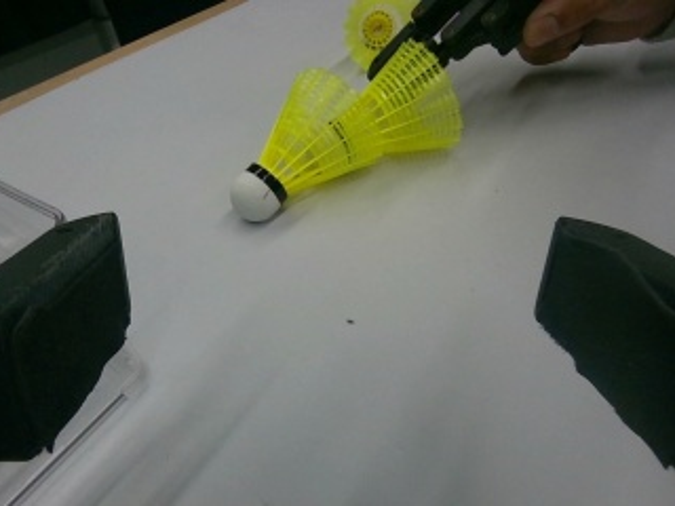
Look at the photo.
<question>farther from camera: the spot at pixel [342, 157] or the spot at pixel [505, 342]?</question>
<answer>The spot at pixel [342, 157].</answer>
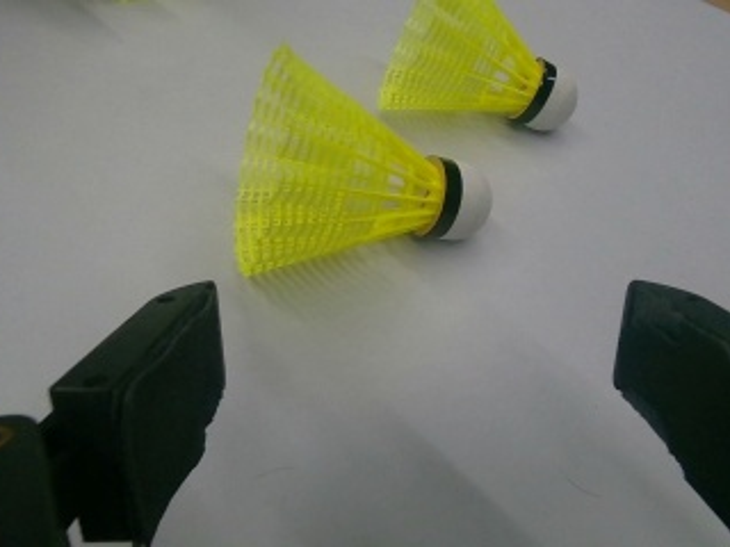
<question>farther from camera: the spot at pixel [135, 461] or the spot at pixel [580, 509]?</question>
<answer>The spot at pixel [580, 509].</answer>
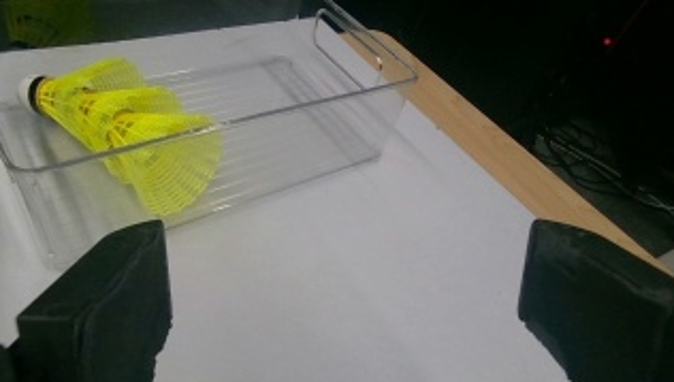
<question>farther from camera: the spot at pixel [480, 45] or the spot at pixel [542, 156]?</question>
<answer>The spot at pixel [542, 156].</answer>
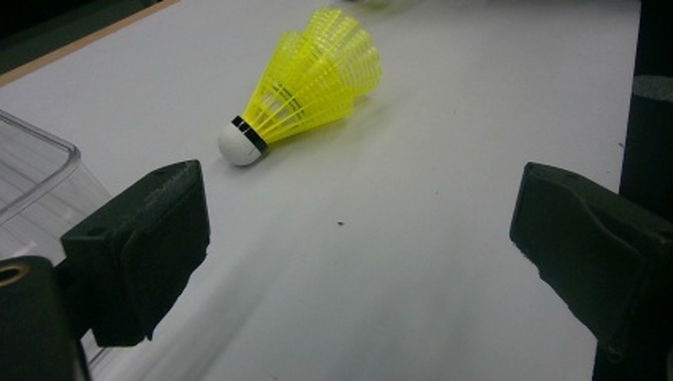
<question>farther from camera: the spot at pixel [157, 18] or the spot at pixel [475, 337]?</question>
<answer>The spot at pixel [157, 18].</answer>
